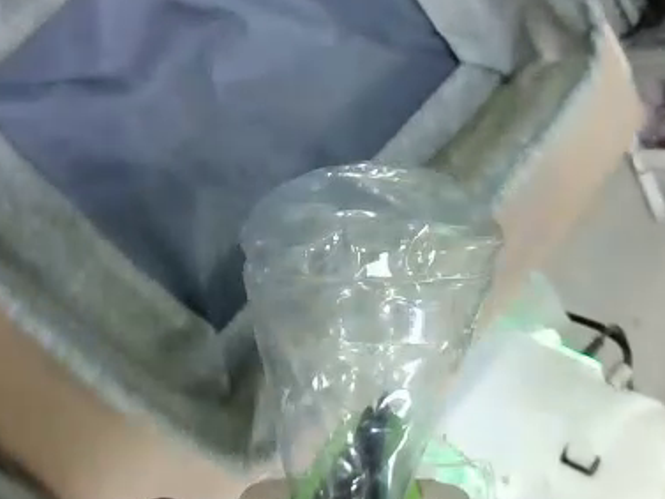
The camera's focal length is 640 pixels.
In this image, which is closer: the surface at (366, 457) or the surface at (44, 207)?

The surface at (366, 457)

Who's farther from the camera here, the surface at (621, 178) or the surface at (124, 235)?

The surface at (621, 178)

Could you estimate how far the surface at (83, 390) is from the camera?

Around 11.3in

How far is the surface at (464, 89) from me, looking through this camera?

Around 13.8in

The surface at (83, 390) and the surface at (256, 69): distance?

Around 6.9in

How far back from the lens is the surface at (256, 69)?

Around 11.8in

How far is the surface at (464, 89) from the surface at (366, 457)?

Around 11.0in

